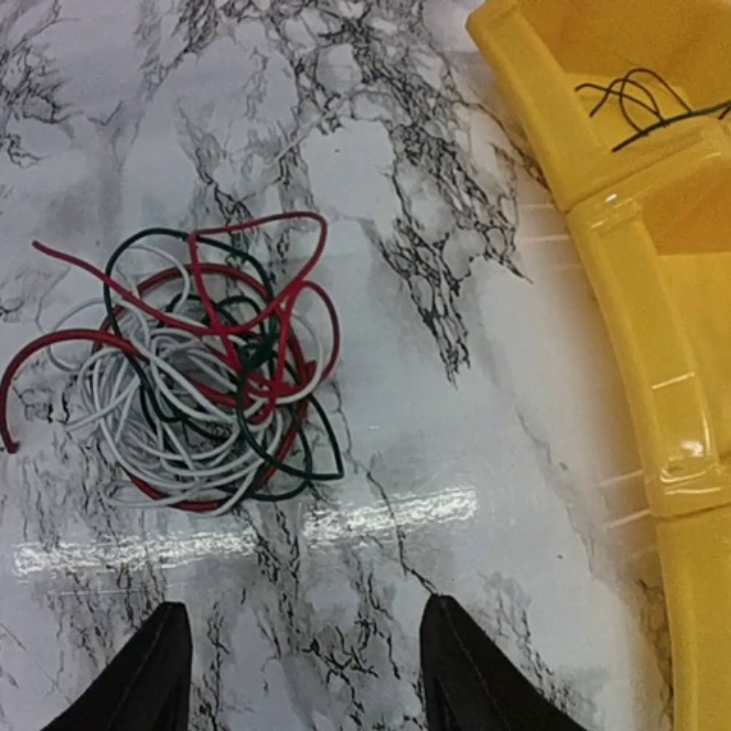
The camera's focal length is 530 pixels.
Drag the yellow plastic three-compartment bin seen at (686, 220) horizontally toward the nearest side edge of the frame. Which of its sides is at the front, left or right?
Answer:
right
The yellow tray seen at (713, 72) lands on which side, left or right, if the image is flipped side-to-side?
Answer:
left
